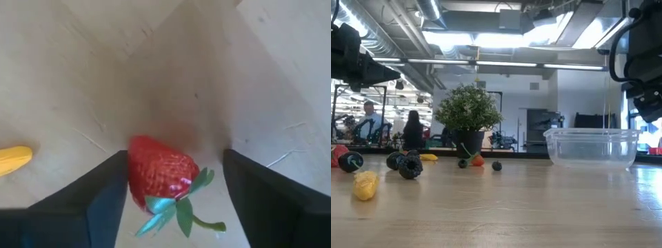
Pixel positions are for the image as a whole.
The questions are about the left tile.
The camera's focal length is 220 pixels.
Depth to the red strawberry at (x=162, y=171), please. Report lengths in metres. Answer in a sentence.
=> The red strawberry at (x=162, y=171) lies at roughly 0.09 metres from the camera.
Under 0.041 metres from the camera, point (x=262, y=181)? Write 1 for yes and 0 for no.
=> 0
